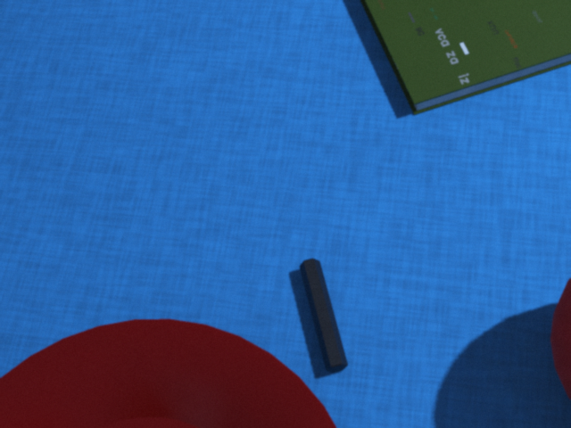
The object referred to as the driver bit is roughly 0.050 m long.
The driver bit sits 0.378 m from the camera.
